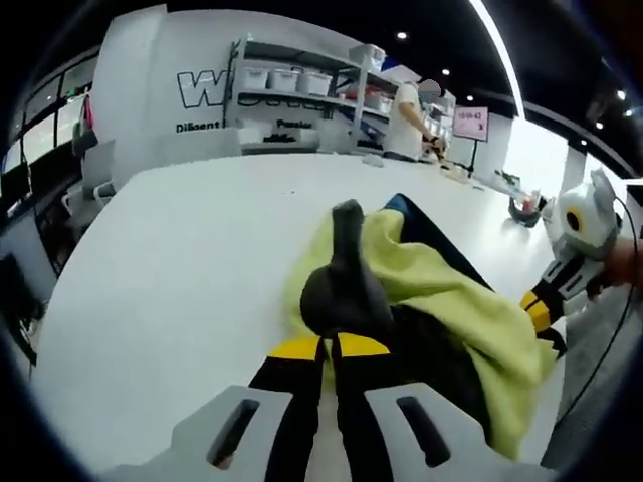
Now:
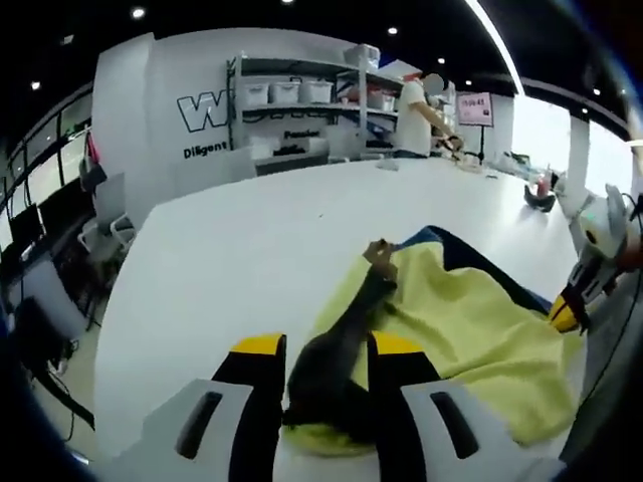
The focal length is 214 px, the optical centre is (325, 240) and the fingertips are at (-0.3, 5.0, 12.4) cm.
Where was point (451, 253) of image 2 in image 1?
[412, 228]
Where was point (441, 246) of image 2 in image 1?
[402, 217]
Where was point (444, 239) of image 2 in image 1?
[410, 211]
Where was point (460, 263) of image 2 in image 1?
[416, 239]
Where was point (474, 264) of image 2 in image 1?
[429, 242]
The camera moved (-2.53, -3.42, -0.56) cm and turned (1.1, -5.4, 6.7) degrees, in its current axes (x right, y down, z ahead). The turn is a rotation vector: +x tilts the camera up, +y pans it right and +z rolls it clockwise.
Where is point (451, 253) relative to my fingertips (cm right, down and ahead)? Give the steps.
In image 1: (412, 228)
Lens distortion: too large to triangulate
Depth by eye ≈ 26.0 cm
Right of the camera ≈ 17.5 cm
Down from the camera ≈ 1.8 cm
Offset = (right, down, depth) − fingertips = (17.5, 1.8, 26.0) − (-0.3, 5.0, 12.4) = (17.8, -3.2, 13.6) cm
Would the fingertips close on that exact spot? no
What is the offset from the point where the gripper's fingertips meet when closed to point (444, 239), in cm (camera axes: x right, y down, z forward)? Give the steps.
In image 1: (410, 211)
Lens distortion: too large to triangulate
Depth by eye ≈ 27.2 cm
Right of the camera ≈ 17.0 cm
Down from the camera ≈ -0.2 cm
Offset = (right, down, depth) − fingertips = (17.0, -0.2, 27.2) − (-0.3, 5.0, 12.4) = (17.3, -5.2, 14.8) cm
Would the fingertips close on that exact spot? no
